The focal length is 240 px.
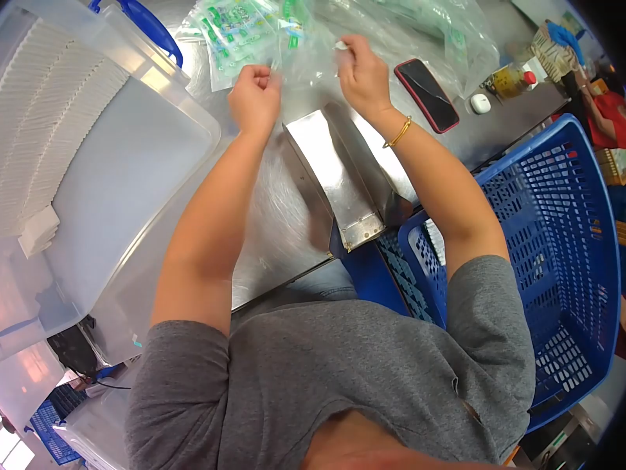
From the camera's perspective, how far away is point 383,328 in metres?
0.239

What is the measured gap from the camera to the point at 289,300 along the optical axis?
1.446 feet

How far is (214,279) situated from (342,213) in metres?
0.244

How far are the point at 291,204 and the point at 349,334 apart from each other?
240 millimetres

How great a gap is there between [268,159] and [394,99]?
272 millimetres

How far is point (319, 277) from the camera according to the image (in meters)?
0.481

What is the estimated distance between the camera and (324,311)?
0.925ft

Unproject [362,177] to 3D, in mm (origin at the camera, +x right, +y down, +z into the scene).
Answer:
(86, -97, 397)

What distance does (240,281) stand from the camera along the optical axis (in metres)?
0.422

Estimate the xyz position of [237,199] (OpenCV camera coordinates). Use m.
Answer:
(-0.088, -0.042, 0.270)

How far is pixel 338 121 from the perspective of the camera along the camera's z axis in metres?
0.368

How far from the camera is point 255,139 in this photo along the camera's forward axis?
0.281m

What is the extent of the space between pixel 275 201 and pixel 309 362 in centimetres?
27.2

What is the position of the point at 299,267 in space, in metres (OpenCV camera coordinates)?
(-0.024, 0.057, 0.427)

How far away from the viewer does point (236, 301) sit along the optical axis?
0.425m

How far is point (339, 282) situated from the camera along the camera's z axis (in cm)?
49.6
